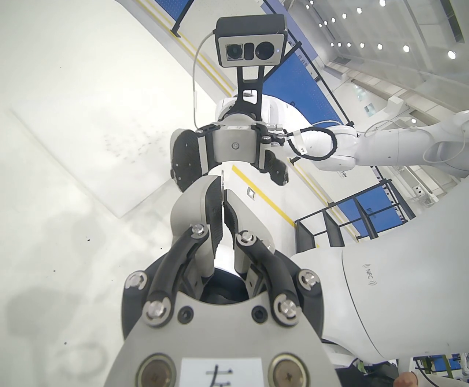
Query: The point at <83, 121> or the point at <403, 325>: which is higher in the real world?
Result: the point at <403, 325>
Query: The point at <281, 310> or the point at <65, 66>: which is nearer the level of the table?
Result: the point at <65, 66>
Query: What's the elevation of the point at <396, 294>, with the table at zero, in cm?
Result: 24.0 cm
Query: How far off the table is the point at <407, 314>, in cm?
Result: 24.3 cm
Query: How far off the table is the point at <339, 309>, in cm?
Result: 14.9 cm
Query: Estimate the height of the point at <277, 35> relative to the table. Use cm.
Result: 26.8 cm
